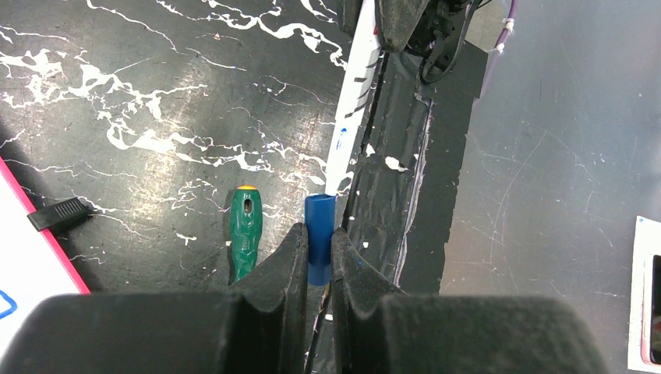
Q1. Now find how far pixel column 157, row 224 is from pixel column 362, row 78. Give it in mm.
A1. 227 mm

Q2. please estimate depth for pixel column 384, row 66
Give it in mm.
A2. 366 mm

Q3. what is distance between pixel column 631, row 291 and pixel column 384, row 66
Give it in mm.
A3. 468 mm

